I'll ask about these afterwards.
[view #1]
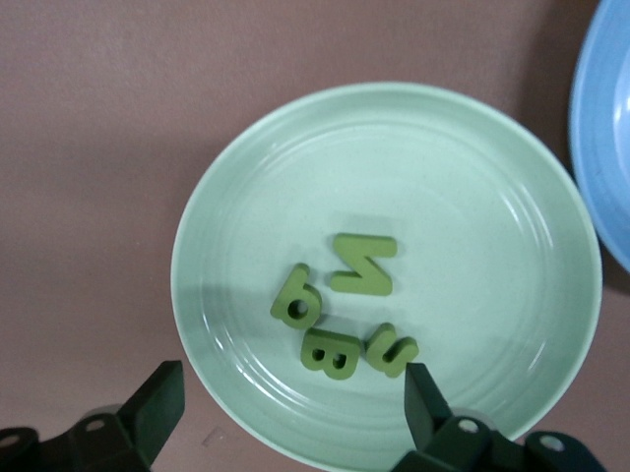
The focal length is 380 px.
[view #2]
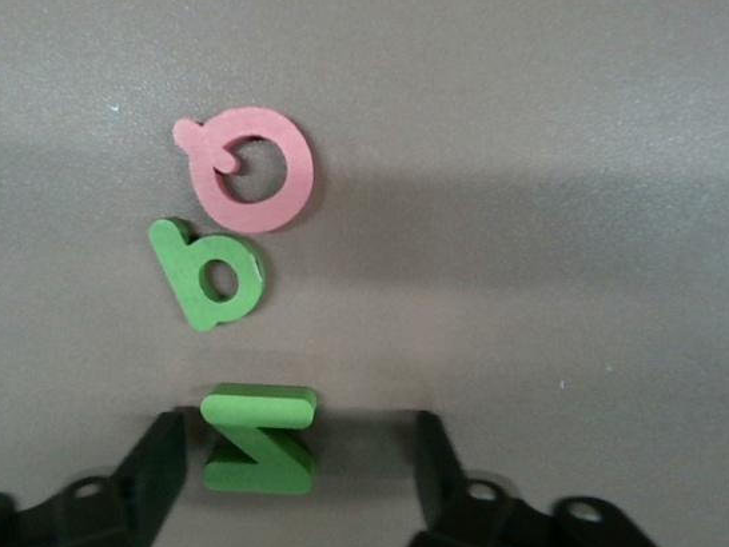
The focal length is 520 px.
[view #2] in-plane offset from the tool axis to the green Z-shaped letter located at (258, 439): left: 1.1 cm, up: 1.2 cm
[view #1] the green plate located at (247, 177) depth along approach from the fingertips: 2.8 cm
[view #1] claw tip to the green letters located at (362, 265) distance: 6.5 cm
